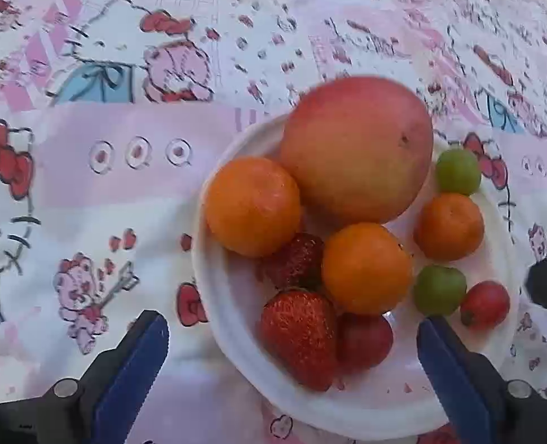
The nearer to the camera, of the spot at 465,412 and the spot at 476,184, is the spot at 465,412.
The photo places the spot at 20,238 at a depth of 150 millimetres.
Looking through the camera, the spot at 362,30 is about 272 millimetres away.
